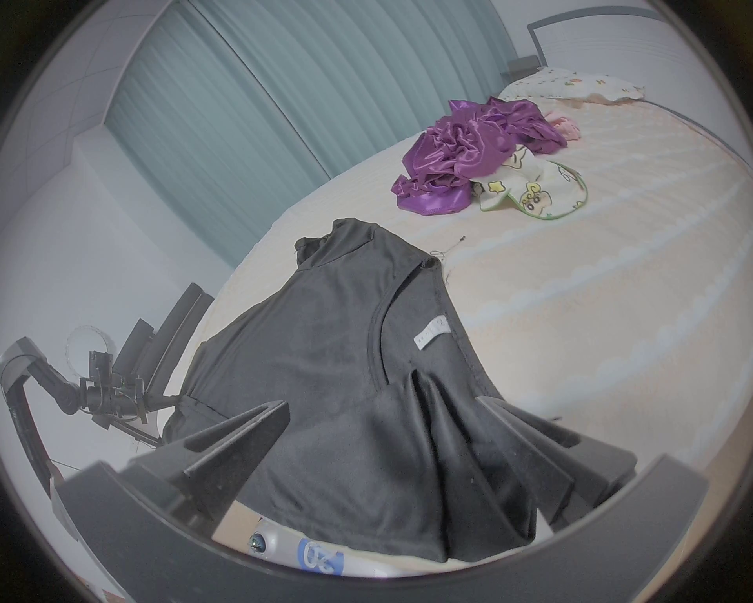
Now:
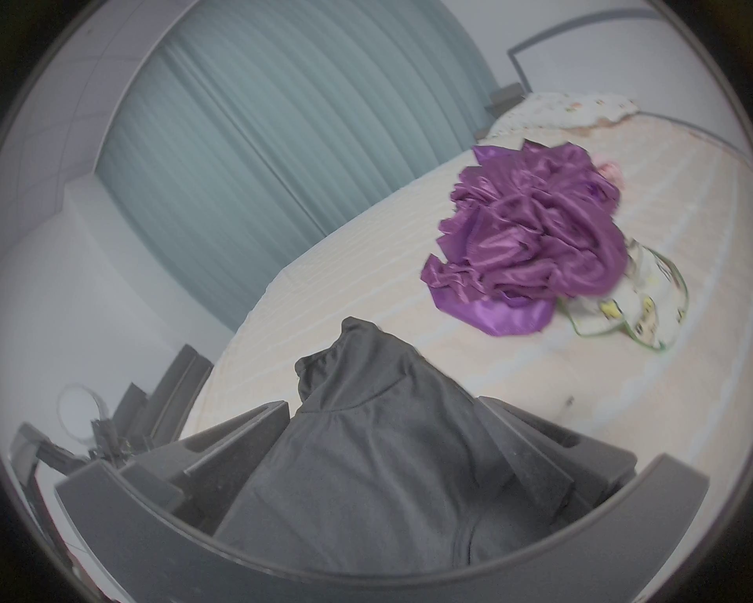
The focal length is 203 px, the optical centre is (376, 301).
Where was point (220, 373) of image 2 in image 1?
[229, 287]
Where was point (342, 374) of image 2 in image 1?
[328, 247]
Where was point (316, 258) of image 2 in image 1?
[320, 196]
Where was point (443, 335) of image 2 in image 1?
[398, 220]
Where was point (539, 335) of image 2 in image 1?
[456, 213]
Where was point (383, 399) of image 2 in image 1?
[351, 252]
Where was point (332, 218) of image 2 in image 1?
[340, 165]
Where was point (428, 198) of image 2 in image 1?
hidden
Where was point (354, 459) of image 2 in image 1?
[326, 284]
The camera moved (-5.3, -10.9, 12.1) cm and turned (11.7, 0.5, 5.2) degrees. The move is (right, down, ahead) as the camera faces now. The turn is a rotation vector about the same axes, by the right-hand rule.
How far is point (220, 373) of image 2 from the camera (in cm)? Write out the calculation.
Same point in image 1: (229, 287)
Lens distortion: too large to triangulate
Estimated depth ≈ 58.8 cm
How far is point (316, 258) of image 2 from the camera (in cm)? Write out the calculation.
Same point in image 1: (320, 196)
Lens distortion: too large to triangulate
Estimated depth ≈ 91.1 cm
